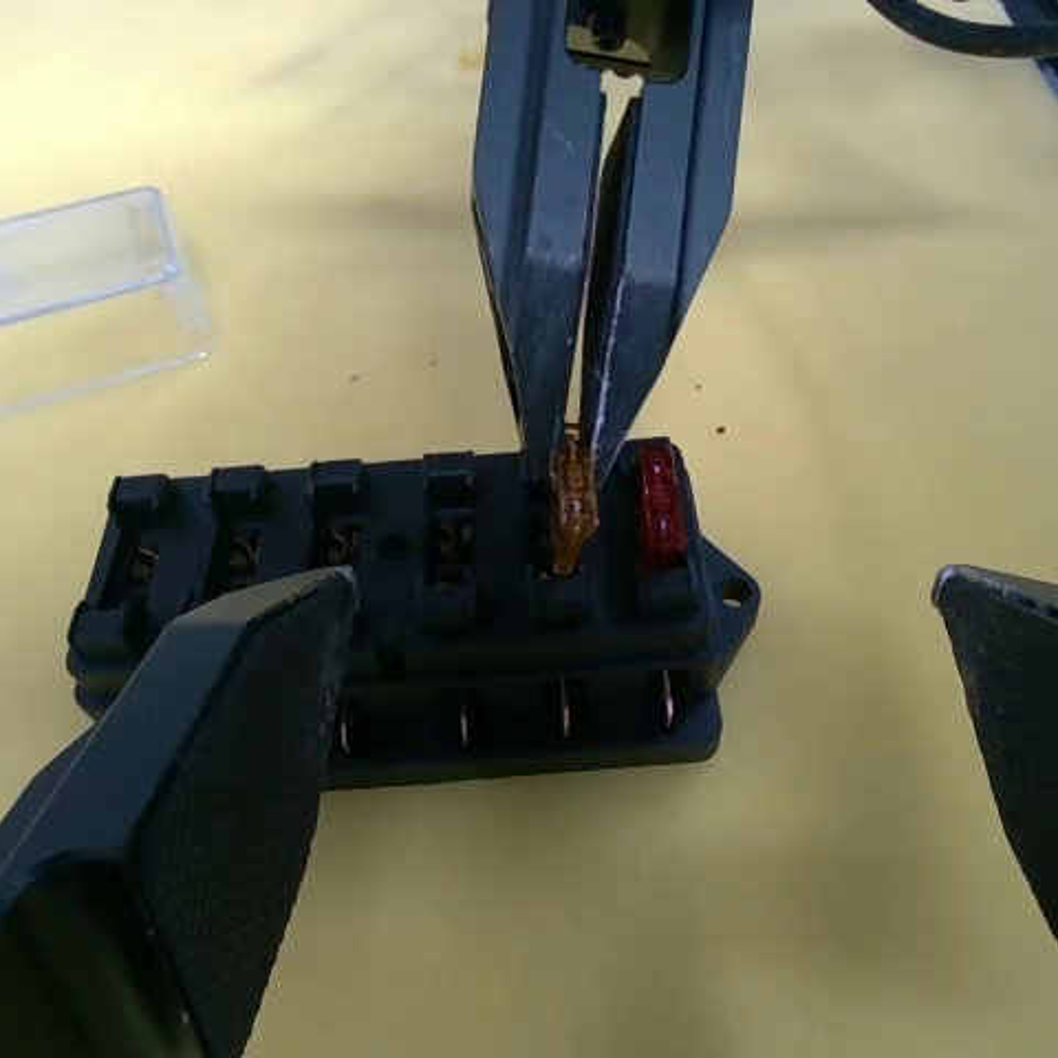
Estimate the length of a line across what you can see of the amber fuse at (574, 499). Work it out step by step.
Physical span ≈ 1.9 cm
Edge pixels: (574, 424), (574, 569)
Apparent span = 569 - 424 = 145 px
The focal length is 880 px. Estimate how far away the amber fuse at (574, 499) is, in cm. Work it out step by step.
Depth = focal length × physical span / apparent span = 880 × 1.9 / 145 = 11.5 cm
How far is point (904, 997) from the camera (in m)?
0.106
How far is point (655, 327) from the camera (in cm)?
10.8
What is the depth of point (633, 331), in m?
0.107
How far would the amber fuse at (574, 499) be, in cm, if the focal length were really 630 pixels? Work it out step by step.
Depth = focal length × physical span / apparent span = 630 × 1.9 / 145 = 8.3 cm
